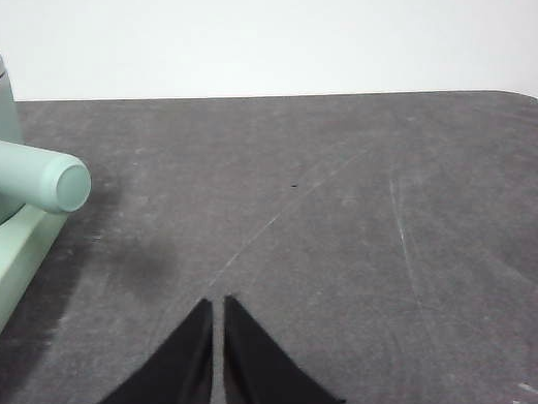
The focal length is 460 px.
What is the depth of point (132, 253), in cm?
37.5
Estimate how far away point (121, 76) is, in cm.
71.1
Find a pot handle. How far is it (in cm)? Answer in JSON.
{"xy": [21, 173], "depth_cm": 23.9}
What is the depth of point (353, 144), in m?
0.55
